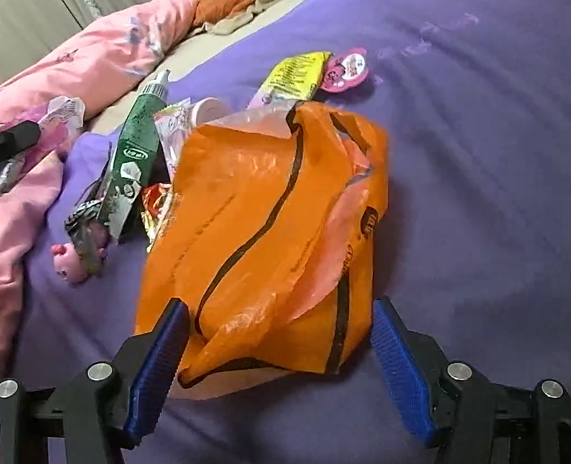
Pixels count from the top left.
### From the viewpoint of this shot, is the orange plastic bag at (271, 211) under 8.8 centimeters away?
No

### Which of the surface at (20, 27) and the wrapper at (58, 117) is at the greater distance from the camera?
The surface at (20, 27)

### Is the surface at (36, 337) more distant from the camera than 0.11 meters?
Yes

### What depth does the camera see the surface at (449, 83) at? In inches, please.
8.0 inches

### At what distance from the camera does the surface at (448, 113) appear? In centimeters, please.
18.6 centimeters

